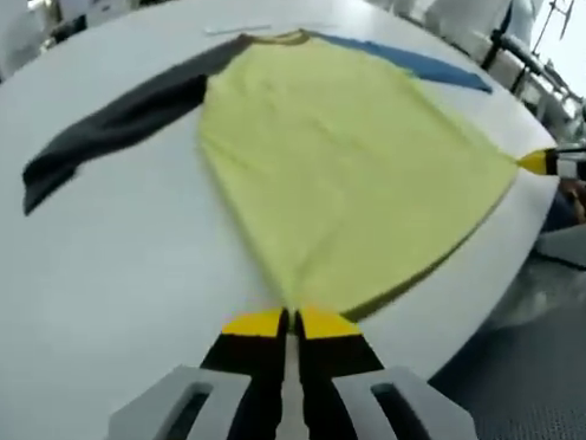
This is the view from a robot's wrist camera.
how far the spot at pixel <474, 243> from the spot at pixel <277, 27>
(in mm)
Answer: They're about 505 mm apart.
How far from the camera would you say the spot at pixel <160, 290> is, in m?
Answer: Looks like 0.149 m.
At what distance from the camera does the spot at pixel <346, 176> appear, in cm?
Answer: Looks like 20.8 cm.
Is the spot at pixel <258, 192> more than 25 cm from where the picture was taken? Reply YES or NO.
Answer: NO
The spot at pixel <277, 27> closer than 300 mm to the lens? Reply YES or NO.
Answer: NO
